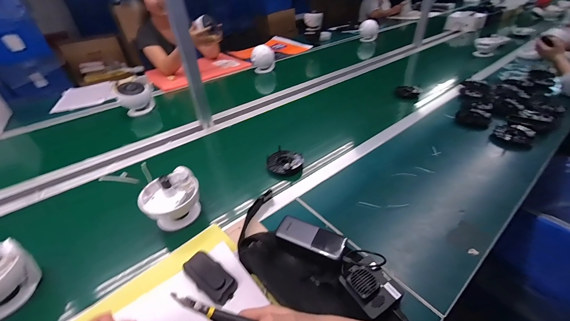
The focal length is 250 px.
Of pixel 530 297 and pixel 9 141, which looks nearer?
pixel 530 297

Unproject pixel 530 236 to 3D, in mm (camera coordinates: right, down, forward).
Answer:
(765, 238, 784)

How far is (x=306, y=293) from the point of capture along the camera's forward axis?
1.354 feet

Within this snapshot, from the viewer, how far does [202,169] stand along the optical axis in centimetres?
102.9

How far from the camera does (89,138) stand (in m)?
1.406

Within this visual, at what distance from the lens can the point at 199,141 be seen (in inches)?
38.80

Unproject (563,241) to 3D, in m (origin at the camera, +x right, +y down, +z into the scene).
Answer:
(0.812, 0.237, 0.735)

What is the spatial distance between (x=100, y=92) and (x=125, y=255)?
3.129 ft

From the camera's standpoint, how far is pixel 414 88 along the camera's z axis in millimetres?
1064

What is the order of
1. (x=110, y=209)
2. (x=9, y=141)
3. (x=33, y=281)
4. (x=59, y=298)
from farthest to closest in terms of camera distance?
(x=9, y=141) > (x=110, y=209) > (x=59, y=298) > (x=33, y=281)

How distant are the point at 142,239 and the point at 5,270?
0.865 ft

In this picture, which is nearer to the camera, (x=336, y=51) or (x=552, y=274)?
(x=552, y=274)

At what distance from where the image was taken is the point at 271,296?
42.0cm

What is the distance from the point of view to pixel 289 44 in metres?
1.822

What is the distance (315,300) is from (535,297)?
91.7 centimetres

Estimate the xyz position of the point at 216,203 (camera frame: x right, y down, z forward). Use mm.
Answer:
(-295, 187, 1085)

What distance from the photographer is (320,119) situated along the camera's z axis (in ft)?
6.876

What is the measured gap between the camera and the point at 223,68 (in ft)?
5.054

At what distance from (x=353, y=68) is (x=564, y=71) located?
3.652 feet

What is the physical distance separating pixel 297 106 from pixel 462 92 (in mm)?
1271

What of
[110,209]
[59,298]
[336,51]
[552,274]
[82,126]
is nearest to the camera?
[59,298]

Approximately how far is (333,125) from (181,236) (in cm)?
167.1

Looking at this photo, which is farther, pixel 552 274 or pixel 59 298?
pixel 552 274
